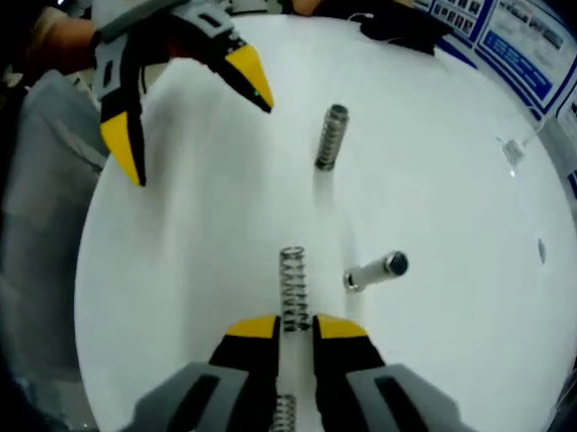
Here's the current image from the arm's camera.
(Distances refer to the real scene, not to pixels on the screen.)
Can you estimate how far pixel (188, 121) is from pixel (235, 282)?
166 mm.
Could you estimate how far pixel (429, 281) is from the camera?
130 mm.
quick q: pixel (235, 282) under 90 mm from the cam?
No.
Estimate, in the real 3D scene, the distance from pixel (429, 281) to pixel (401, 341).
51 mm.
If I'm looking through this camera, how far away is pixel (358, 242)?
142 mm.
How far off is pixel (401, 341) from whoever took this picture?
113 mm.
how far is it pixel (358, 242) to pixel (335, 243)
16 mm.
